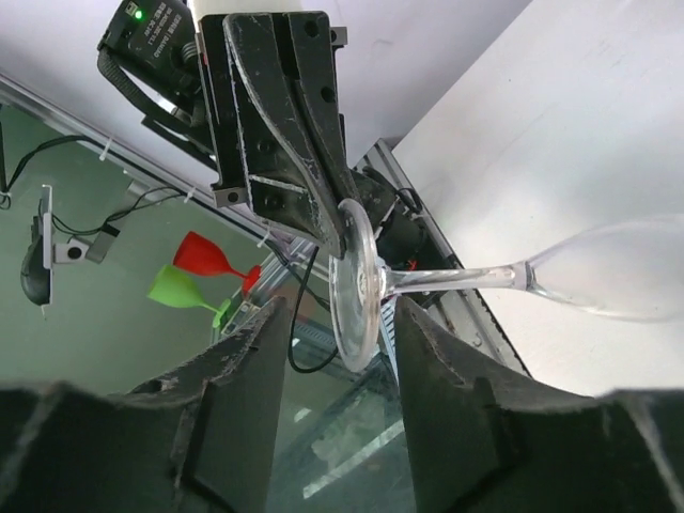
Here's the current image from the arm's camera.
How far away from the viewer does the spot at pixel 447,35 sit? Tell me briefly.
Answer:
The spot at pixel 447,35 lies at roughly 0.699 m from the camera.
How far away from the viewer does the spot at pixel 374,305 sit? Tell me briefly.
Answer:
The spot at pixel 374,305 lies at roughly 0.153 m from the camera.
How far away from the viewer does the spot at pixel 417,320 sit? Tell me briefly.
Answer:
The spot at pixel 417,320 lies at roughly 0.117 m from the camera.
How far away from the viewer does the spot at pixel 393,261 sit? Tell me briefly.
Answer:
The spot at pixel 393,261 lies at roughly 0.531 m from the camera.
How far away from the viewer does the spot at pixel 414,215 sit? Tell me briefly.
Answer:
The spot at pixel 414,215 lies at roughly 0.578 m from the camera.
